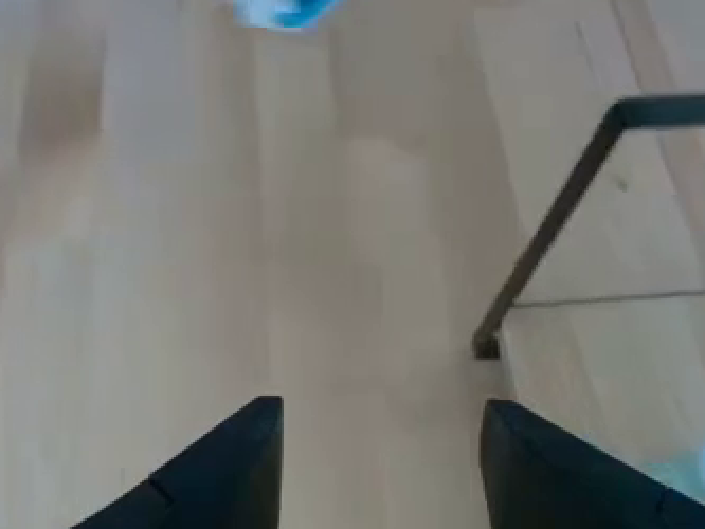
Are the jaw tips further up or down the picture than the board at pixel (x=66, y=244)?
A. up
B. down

B. down

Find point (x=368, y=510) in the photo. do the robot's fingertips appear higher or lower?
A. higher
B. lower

A. higher

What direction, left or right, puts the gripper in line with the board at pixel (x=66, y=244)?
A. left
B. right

A. left

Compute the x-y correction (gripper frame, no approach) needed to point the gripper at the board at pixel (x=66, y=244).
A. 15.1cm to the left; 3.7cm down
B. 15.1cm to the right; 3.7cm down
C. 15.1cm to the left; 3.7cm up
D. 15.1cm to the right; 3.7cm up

A. 15.1cm to the left; 3.7cm down

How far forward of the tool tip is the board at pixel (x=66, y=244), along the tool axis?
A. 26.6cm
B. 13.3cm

A. 26.6cm

